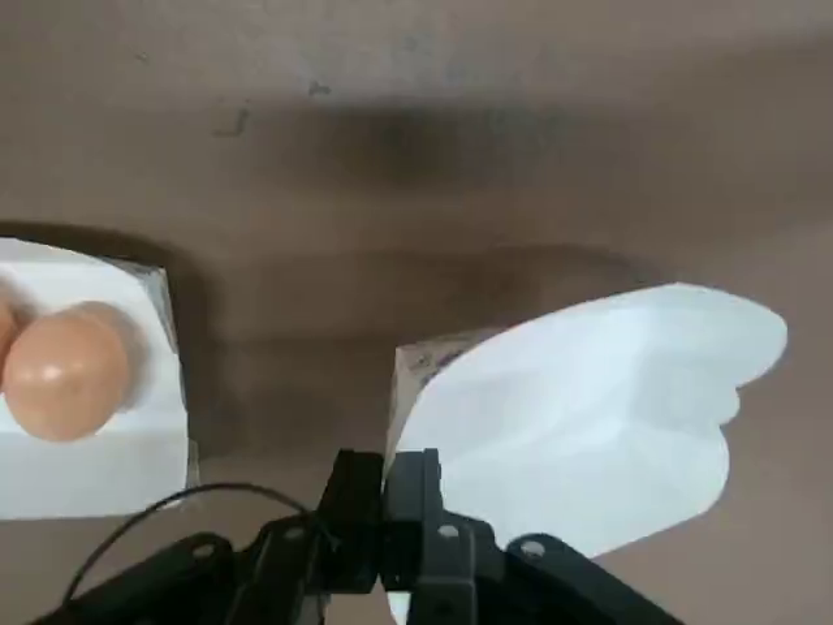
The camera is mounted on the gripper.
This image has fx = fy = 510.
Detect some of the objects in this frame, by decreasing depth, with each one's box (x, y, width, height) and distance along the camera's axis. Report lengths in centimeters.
1. white paper-lined box: [0, 238, 195, 280], 23.0 cm
2. brown egg: [0, 301, 17, 66], 20.3 cm
3. brown egg: [3, 302, 128, 139], 19.6 cm

